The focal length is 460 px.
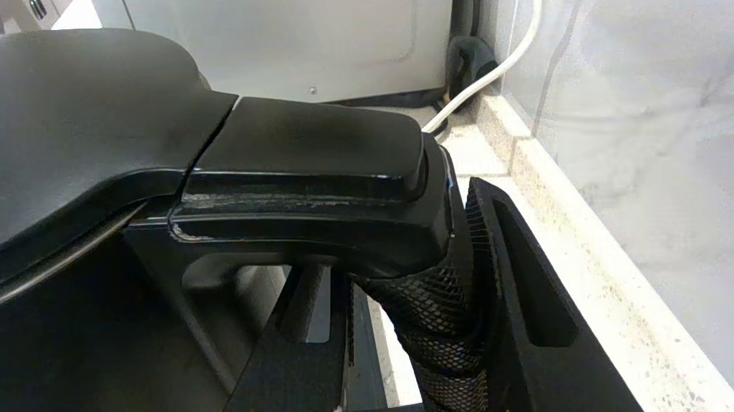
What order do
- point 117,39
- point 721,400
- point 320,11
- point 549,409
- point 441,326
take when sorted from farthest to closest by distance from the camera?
point 320,11, point 721,400, point 117,39, point 441,326, point 549,409

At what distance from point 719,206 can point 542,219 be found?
154mm

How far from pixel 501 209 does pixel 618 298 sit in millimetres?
246

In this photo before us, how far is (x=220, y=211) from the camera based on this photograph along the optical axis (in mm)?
73

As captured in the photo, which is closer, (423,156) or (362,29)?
(423,156)

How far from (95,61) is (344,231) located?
0.236 ft

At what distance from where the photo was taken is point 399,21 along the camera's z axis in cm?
44.8

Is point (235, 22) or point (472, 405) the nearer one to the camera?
point (472, 405)

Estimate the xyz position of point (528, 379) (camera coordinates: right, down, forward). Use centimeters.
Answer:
(2.5, 2.7, 7.1)

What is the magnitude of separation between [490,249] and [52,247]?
7.8 centimetres

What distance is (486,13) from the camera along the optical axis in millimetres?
458

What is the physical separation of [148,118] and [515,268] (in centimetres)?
7.7

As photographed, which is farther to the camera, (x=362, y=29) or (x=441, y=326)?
(x=362, y=29)

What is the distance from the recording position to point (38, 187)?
7.3cm

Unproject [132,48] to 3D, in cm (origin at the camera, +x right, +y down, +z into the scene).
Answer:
(-5.4, -3.6, 10.9)

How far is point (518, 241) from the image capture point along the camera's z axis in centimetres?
10.2

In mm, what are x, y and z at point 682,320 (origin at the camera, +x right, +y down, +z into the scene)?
(190, 69, 274)

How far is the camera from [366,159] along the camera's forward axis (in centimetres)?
7.7

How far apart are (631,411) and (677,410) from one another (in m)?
0.259

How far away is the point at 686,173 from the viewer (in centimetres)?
25.8

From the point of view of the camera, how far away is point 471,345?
9.6cm

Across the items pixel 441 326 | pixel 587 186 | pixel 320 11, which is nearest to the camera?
pixel 441 326

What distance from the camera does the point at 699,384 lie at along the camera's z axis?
0.252 metres
